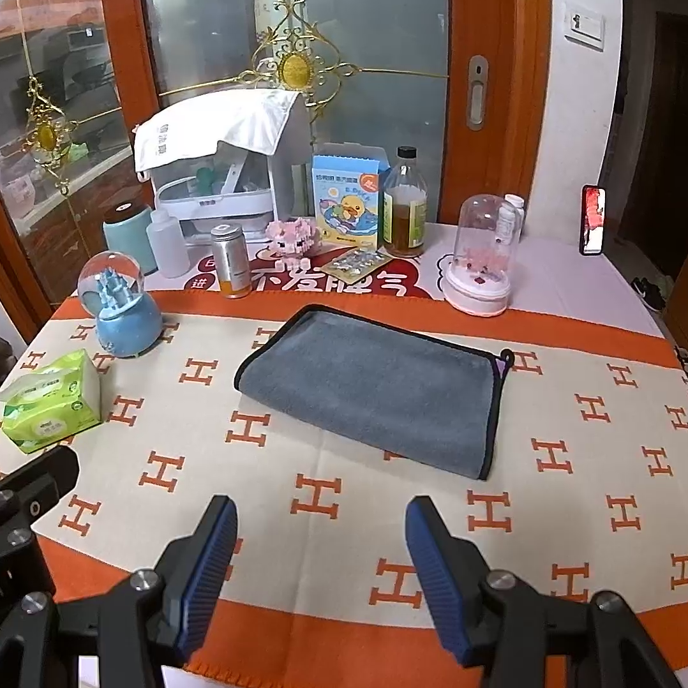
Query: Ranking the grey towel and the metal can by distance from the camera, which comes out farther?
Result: The metal can.
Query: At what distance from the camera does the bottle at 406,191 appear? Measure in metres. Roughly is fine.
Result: 0.57 metres.
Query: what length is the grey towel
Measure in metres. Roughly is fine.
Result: 0.30 metres.
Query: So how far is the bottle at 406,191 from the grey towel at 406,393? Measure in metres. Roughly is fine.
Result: 0.36 metres.
